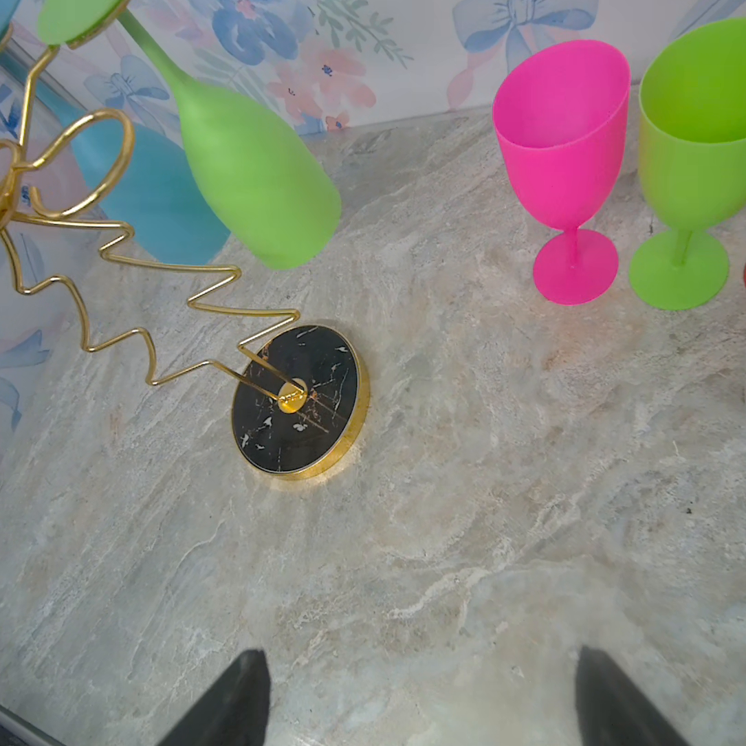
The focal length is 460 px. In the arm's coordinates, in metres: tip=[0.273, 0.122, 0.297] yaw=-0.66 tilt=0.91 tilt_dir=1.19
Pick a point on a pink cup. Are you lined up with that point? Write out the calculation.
Pink cup: at (563, 97)
Spot straight below the gripper: (545, 632)
Gap right in the image: about 0.062 m
Gap up in the image: about 0.320 m
Image right, in the arm's axes = (cos(yaw), sin(yaw)) = (cos(-0.66), sin(-0.66)) = (0.790, -0.613)
Image up, in the arm's axes = (-sin(yaw), cos(yaw)) = (0.613, 0.790)
Move = gap right * image right + gap up * image up = 0.062 * (0.790, -0.613) + 0.320 * (0.613, 0.790) = (0.245, 0.215) m
Goal = tip + move = (0.273, 0.122) + (0.245, 0.215) = (0.518, 0.337) m
Distance to move = sqrt(0.245^2 + 0.215^2) = 0.326 m
Lined up (within 0.02 m)? 0.326 >= 0.02, so no
